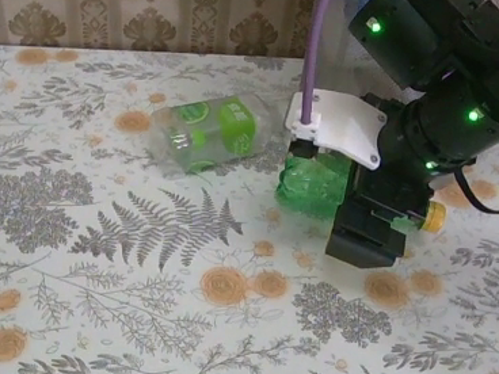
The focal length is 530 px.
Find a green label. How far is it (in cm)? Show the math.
Pixel: (236, 118)
Edge pixels: (237, 98), (237, 155)
Size in the image = 155 - 98 = 57 px
Real size ≈ 6.1 cm
Distance = focal length · real size / size in the image = 530 · 6.1 / 57 = 56.7 cm
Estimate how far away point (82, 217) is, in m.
0.489
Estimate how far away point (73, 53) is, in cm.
68.2
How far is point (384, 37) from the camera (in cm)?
34.2
